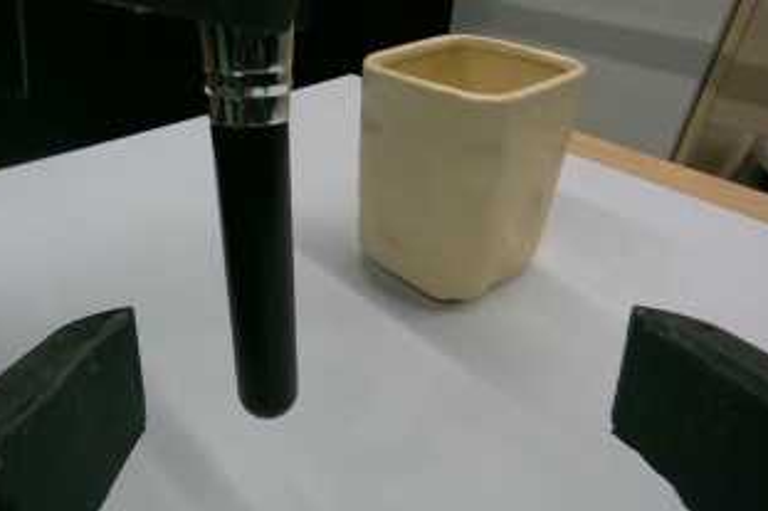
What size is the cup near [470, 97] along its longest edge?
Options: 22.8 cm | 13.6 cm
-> 13.6 cm
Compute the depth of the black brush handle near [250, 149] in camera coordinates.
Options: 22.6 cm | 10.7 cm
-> 10.7 cm
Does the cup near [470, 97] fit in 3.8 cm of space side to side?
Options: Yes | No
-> No
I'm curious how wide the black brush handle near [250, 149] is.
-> 1.5 cm.
